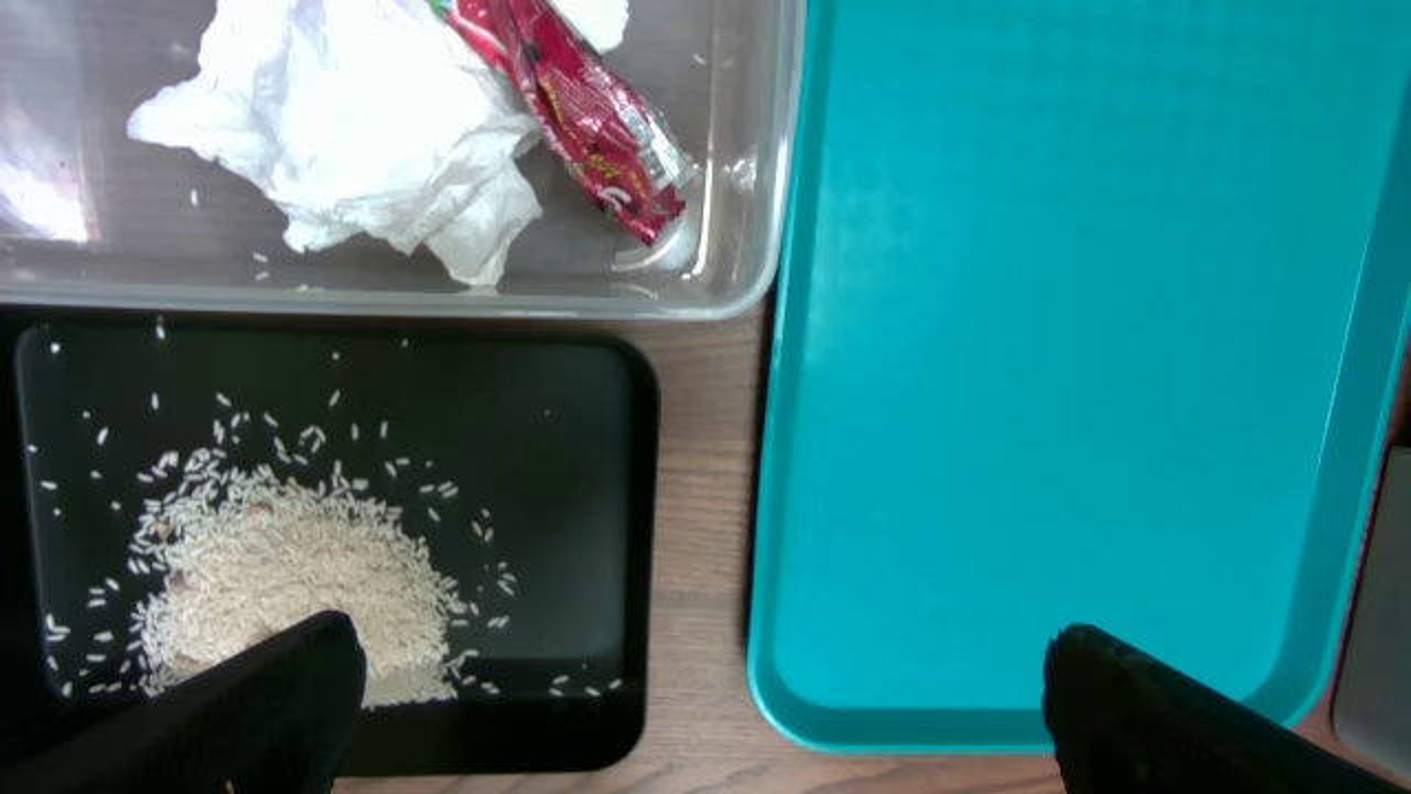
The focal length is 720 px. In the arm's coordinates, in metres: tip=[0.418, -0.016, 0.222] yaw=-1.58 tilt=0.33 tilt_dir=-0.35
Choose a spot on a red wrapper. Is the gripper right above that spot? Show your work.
Red wrapper: at (578, 111)
Where the gripper would land: (646, 403)
Error right in the picture ≈ -0.026 m
Error up in the picture ≈ 0.113 m
Picture right, in the arm's axes = (cos(yaw), sin(yaw)) = (cos(-1.58), sin(-1.58)) = (-0.009, -1.000)
Picture up, in the arm's axes = (-sin(yaw), cos(yaw)) = (1.000, -0.009)
Move = error right · picture right + error up · picture up = -0.026 · (-0.009, -1.000) + 0.113 · (1.000, -0.009) = (0.113, 0.025) m
Target = tip + move = (0.418, -0.016) + (0.113, 0.025) = (0.531, 0.009) m
Length of the move = √(0.113² + 0.025²) = 0.116 m
Lined up (within 0.02 m)? 0.116 ≥ 0.02, so no
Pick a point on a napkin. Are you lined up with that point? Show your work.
Napkin: at (353, 133)
Where the gripper would land: (646, 403)
Error right in the picture ≈ -0.101 m
Error up in the picture ≈ 0.100 m
Picture right, in the arm's axes = (cos(yaw), sin(yaw)) = (cos(-1.58), sin(-1.58)) = (-0.009, -1.000)
Picture up, in the arm's axes = (-sin(yaw), cos(yaw)) = (1.000, -0.009)
Move = error right · picture right + error up · picture up = -0.101 · (-0.009, -1.000) + 0.100 · (1.000, -0.009) = (0.101, 0.100) m
Target = tip + move = (0.418, -0.016) + (0.101, 0.100) = (0.519, 0.084) m
Length of the move = √(0.101² + 0.100²) = 0.142 m
Lined up (within 0.02 m)? 0.142 ≥ 0.02, so no
